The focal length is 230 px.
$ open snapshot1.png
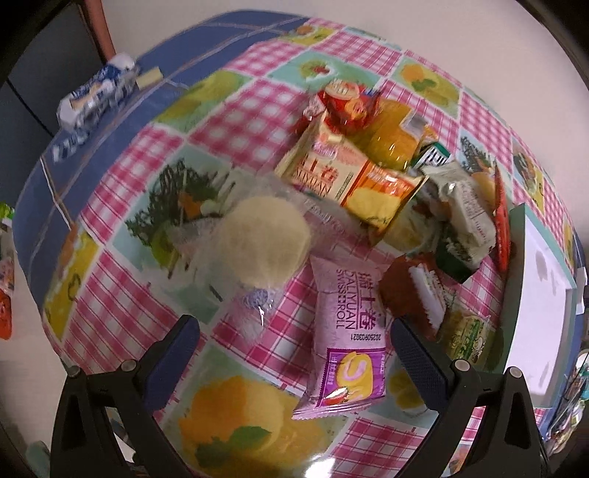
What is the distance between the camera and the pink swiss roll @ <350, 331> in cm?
The depth is 11.4 centimeters.
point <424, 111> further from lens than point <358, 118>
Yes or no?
yes
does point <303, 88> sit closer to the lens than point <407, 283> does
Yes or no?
no
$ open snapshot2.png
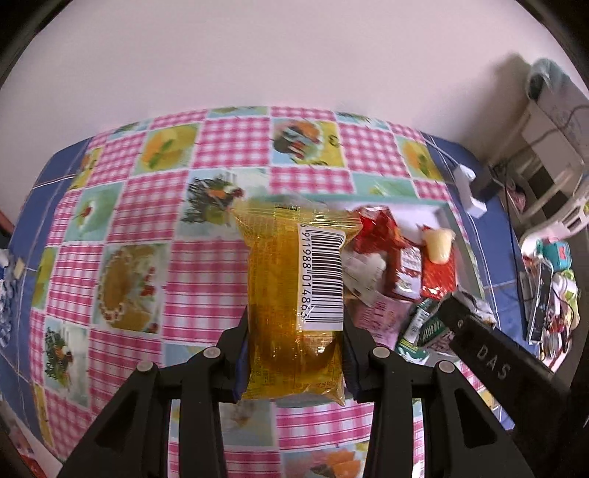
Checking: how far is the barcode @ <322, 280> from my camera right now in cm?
9.3 centimeters or so.
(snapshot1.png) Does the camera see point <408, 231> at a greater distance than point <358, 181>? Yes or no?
yes
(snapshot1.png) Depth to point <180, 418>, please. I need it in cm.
About 12.2 centimeters from the camera.
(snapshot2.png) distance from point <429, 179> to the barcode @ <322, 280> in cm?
~38.9 centimeters
